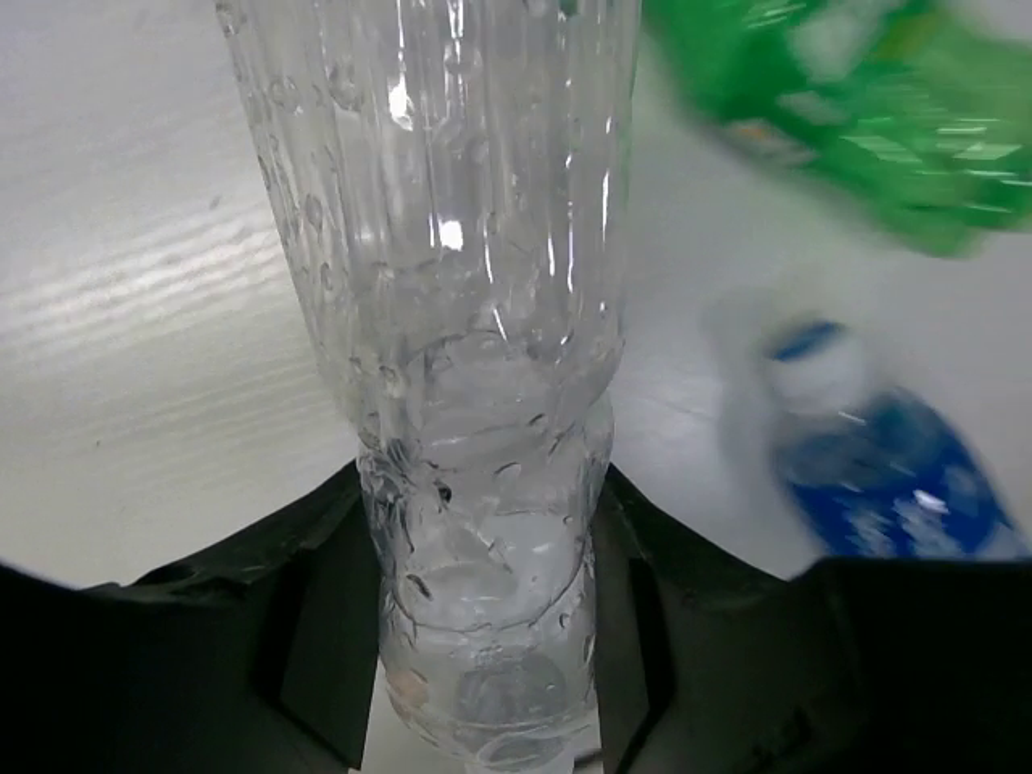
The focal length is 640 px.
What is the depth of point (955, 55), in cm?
18.4
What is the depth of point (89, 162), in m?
0.198
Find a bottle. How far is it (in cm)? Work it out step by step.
Location: (882, 479)
Edges: (801, 511), (943, 418)
Size in pixels = √((943 − 801)² + (511 − 418)²) = 170 px
Actual size ≈ 5.9 cm
Distance from the camera = focal length × actual size ÷ size in pixels = 640 × 5.9 ÷ 170 = 22.2 cm
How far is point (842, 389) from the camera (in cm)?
23.9
